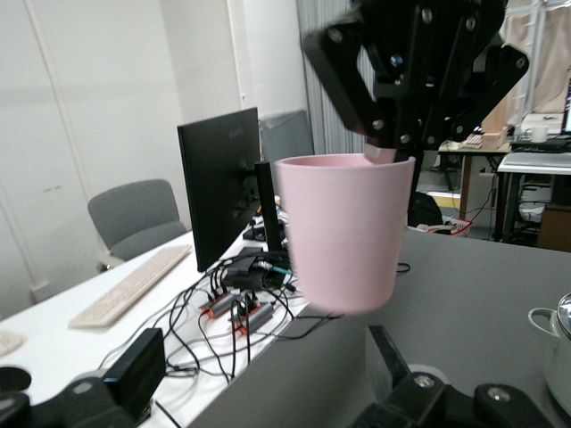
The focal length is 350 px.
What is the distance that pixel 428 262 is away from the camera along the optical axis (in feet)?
3.23

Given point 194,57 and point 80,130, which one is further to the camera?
point 194,57

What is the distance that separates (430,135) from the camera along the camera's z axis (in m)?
0.21

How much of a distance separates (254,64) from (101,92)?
95.0cm

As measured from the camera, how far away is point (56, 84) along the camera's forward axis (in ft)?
6.23

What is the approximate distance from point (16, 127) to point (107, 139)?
467mm

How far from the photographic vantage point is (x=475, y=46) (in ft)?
0.66

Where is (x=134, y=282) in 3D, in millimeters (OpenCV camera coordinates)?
(-458, 192, 1022)

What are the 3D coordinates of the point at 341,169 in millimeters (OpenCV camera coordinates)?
(30, -27, 195)

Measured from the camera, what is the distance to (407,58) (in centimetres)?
19.7

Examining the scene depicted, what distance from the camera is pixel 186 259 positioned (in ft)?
3.86

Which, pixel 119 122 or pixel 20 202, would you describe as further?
pixel 119 122

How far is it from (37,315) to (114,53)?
179.7 cm

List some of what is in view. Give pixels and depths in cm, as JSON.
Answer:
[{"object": "cup", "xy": [343, 232], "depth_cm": 20.7}]

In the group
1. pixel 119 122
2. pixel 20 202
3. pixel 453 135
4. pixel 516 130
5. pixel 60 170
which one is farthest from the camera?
pixel 516 130

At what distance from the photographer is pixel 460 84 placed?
205mm

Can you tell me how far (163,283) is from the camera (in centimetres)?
102.6

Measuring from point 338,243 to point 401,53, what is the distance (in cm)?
11.7
